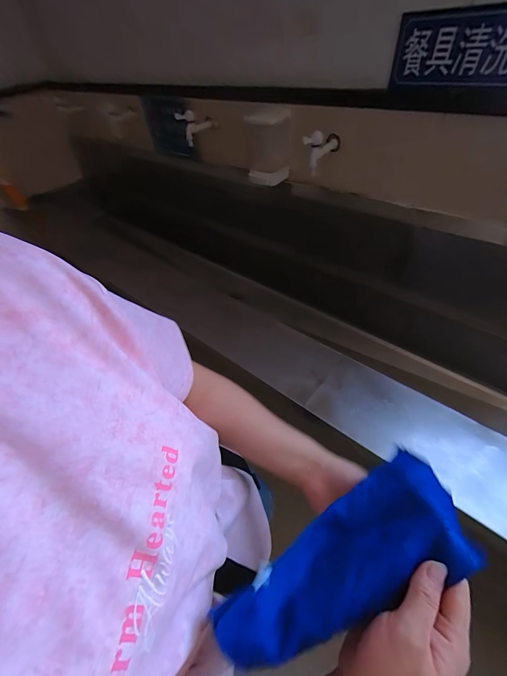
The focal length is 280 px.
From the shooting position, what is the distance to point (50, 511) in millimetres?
173

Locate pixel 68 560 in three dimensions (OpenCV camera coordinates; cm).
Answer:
(-11.3, 13.6, 17.2)

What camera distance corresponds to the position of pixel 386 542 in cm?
25.3

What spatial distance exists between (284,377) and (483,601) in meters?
1.175

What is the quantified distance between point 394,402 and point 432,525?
0.439m

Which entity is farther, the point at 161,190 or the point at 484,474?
the point at 161,190

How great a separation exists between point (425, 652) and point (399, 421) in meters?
0.472

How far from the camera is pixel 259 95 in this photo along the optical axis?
0.832 m

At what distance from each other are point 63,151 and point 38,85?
0.267m

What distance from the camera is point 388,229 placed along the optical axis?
835 millimetres

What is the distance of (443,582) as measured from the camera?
0.225 m

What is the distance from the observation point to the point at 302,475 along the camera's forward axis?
380mm

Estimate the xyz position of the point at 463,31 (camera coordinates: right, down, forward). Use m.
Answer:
(0.373, -0.543, 0.500)

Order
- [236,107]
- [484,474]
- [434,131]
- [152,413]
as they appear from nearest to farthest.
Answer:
[152,413] → [484,474] → [434,131] → [236,107]

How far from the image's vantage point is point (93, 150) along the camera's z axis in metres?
1.445

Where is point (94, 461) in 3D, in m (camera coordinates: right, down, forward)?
(-0.104, 0.080, 0.184)

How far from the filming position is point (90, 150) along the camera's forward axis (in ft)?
4.778

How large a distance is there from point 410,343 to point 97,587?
0.987 m

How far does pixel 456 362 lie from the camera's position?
861 mm

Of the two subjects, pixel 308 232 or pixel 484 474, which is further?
pixel 308 232

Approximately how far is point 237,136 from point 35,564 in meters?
1.106

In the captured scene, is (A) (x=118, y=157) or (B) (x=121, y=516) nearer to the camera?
(B) (x=121, y=516)

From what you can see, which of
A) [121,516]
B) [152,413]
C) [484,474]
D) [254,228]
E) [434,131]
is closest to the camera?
[121,516]
